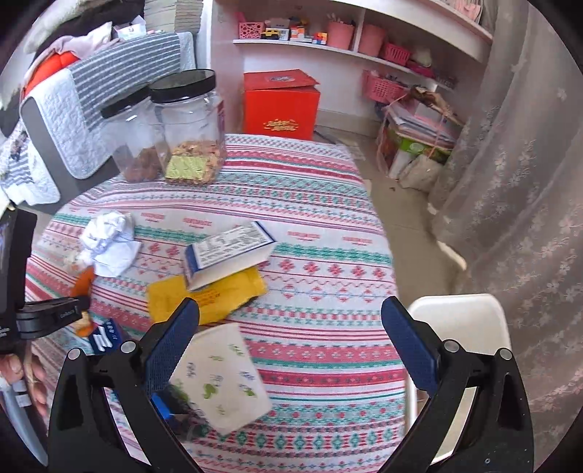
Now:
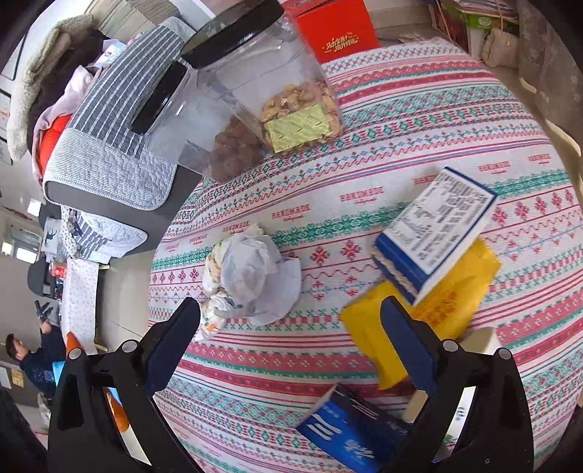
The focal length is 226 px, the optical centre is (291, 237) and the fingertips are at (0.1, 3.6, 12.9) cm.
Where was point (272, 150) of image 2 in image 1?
[164, 175]
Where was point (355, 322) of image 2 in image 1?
[153, 295]
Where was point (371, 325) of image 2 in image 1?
[161, 300]
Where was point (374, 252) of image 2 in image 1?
[183, 256]
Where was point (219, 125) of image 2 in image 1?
[147, 143]
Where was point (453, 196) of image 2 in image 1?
[245, 236]
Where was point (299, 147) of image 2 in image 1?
[180, 180]
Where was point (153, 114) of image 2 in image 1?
[116, 111]
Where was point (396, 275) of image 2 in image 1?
[186, 269]
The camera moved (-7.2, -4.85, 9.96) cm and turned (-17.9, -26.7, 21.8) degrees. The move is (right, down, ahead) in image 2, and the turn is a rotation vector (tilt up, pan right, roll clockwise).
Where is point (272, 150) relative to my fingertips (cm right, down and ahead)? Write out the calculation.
In image 1: (164, 175)
Lens distortion: too large to triangulate
Depth: about 24.7 cm
Right of the camera: about -2.3 cm
Down from the camera: about -10.1 cm
Offset = (right, down, depth) - fingertips = (-2.3, -10.1, 24.7) - (0.1, 3.6, 12.9) = (-2.4, -13.7, 11.8) cm
Between the fingers? no
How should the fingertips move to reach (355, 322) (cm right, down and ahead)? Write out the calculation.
In image 1: (153, 295)
Lens distortion: too large to triangulate
Depth: about 16.4 cm
Right of the camera: about 5.1 cm
Down from the camera: about 6.7 cm
Offset = (right, down, depth) - fingertips = (5.1, 6.7, 16.4) - (0.1, 3.6, 12.9) = (5.0, 3.1, 3.5) cm
Between the fingers? no
